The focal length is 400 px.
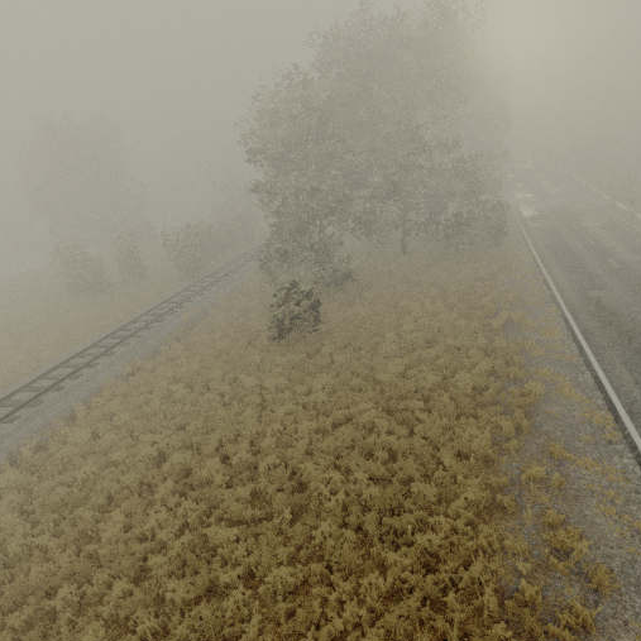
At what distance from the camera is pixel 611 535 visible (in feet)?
26.5

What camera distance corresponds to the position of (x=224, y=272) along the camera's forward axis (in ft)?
108

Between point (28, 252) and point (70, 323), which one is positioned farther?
point (28, 252)

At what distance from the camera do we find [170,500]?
439 inches

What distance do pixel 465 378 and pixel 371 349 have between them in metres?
4.58

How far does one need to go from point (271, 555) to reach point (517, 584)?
207 inches

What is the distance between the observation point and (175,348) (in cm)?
2193

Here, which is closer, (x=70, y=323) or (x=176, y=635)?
(x=176, y=635)

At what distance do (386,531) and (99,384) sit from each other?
14.8 metres

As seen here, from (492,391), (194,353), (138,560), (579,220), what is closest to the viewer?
(138,560)

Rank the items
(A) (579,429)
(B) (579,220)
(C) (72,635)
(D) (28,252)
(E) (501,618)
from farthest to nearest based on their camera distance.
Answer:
(D) (28,252)
(B) (579,220)
(A) (579,429)
(C) (72,635)
(E) (501,618)

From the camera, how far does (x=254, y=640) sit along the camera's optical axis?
7894 millimetres

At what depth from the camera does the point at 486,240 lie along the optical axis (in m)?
31.1

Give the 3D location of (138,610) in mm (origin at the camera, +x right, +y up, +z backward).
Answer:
(-3749, -6035, -8573)

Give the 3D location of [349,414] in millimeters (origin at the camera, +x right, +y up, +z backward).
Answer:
(1047, -3242, -13812)

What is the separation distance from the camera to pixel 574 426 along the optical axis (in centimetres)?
1119

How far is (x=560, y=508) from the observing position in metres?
8.90

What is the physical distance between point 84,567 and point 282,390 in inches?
316

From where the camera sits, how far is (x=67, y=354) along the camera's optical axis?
2270 centimetres

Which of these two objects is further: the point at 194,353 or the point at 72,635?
the point at 194,353

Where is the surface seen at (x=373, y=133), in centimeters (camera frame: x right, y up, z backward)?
(311, 1063, -2321)
